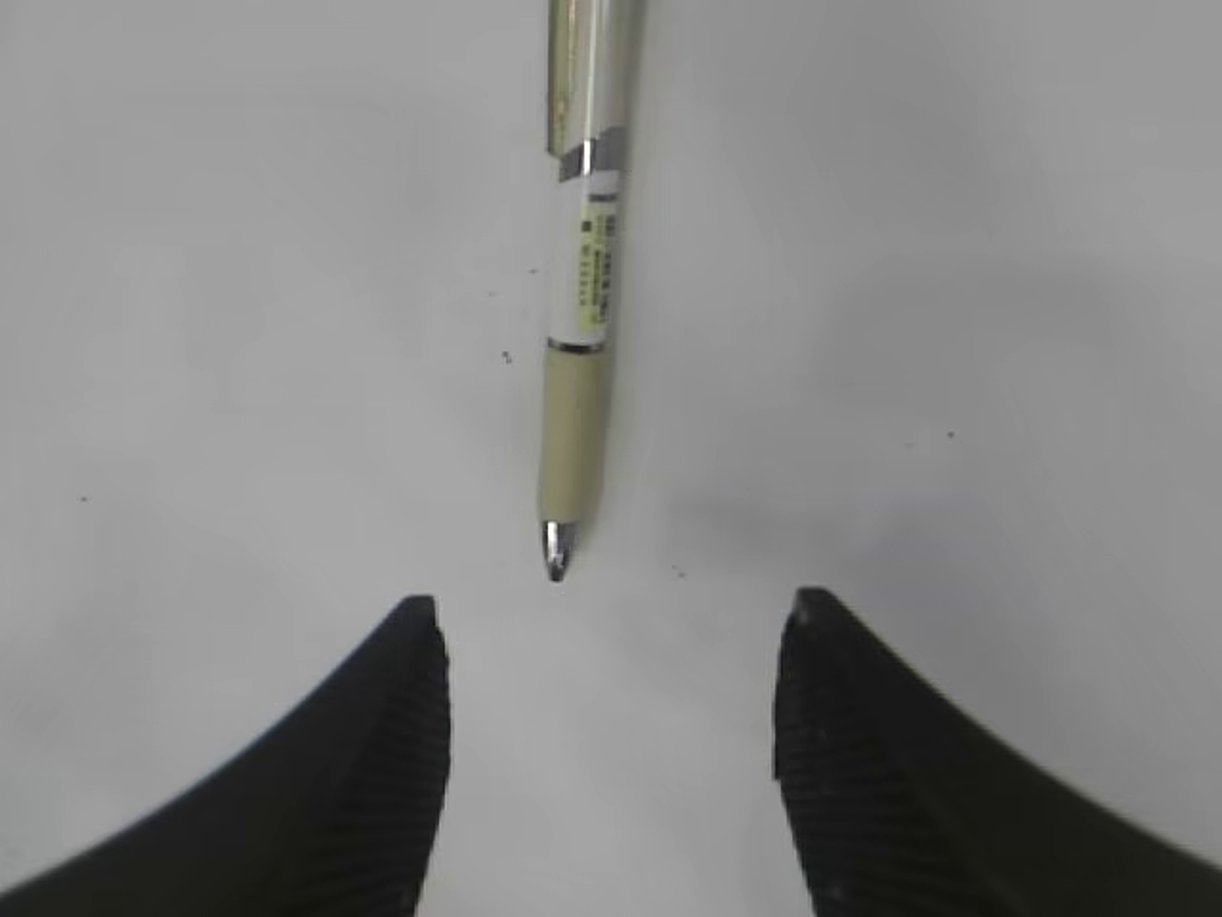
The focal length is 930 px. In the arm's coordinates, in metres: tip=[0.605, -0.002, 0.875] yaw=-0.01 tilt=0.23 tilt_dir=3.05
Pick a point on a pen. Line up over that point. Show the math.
Pen: pixel (592, 29)
Spot straight below the gripper: (688, 392)
Gap right in the picture ≈ -0.021 m
Gap up in the picture ≈ 0.069 m
Picture right, in the arm's axes = (cos(yaw), sin(yaw)) = (cos(-0.01), sin(-0.01)) = (1.000, -0.010)
Picture up, in the arm's axes = (-sin(yaw), cos(yaw)) = (0.010, 1.000)
Move = gap right × picture right + gap up × picture up = -0.021 × (1.000, -0.010) + 0.069 × (0.010, 1.000) = (-0.020, 0.069) m
New position = tip + move = (0.605, -0.002) + (-0.020, 0.069) = (0.585, 0.067) m
Distance to move = √((-0.020)² + 0.069²) = 0.072 m
Lined up already (within 0.02 m)? 0.072 ≥ 0.02, so no
